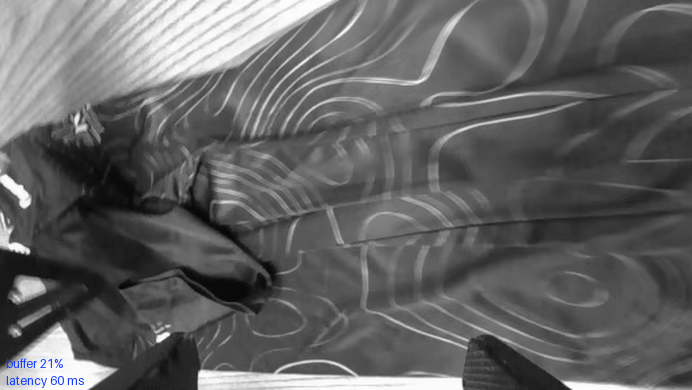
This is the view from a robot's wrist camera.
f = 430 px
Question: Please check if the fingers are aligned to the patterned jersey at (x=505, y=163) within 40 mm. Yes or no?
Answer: No

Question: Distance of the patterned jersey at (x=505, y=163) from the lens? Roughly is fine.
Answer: 216 mm

